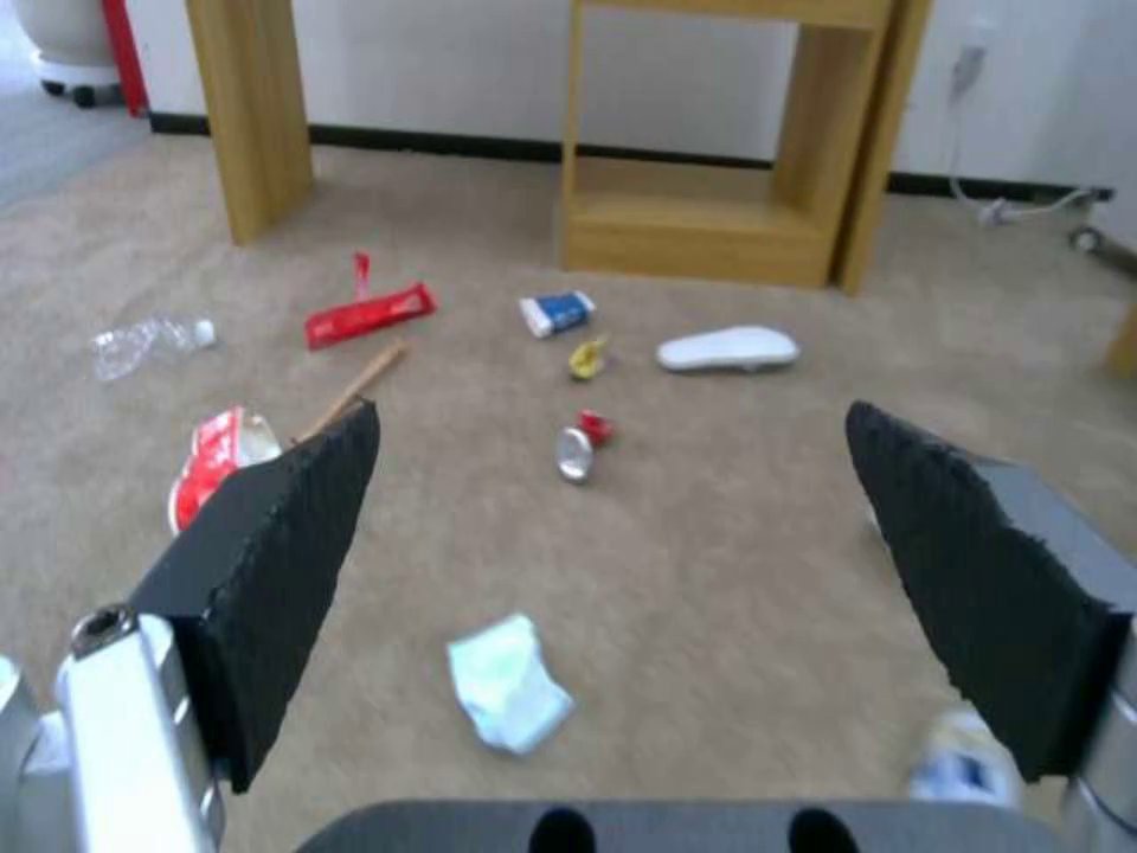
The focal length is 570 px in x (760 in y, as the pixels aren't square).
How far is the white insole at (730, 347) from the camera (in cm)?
98.8
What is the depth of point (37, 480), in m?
0.702
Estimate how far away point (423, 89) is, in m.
1.652
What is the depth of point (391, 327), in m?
1.005
